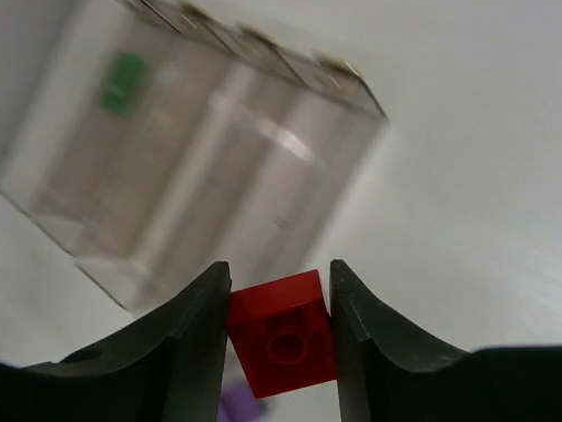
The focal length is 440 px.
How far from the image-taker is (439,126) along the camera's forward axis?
0.31 metres

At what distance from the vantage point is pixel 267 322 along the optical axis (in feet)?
0.42

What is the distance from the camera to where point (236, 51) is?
387 millimetres

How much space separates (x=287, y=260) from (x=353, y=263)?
53 millimetres

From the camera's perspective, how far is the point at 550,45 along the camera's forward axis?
28.7 centimetres

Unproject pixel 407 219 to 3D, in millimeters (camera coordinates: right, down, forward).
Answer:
(90, 6, 309)

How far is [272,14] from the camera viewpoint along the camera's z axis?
397mm

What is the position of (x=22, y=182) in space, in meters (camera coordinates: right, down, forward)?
(-0.299, -0.033, 0.514)

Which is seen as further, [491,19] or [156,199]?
[156,199]

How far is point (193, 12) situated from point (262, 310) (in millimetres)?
326

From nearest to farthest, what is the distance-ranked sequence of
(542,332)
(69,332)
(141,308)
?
(542,332) → (141,308) → (69,332)

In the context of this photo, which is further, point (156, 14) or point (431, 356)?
point (156, 14)

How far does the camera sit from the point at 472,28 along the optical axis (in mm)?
313

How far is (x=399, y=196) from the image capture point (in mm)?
315

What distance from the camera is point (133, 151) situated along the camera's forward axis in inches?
17.40

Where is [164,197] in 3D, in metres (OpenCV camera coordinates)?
(-0.108, -0.012, 0.412)

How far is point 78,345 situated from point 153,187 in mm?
170

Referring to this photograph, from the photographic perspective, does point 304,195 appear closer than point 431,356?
No

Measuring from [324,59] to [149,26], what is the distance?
0.25m

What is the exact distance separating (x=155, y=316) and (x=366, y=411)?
0.168 feet

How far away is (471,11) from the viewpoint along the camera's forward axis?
0.32m

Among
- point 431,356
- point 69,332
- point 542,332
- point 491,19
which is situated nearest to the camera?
point 431,356

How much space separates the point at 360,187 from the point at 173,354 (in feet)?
0.88
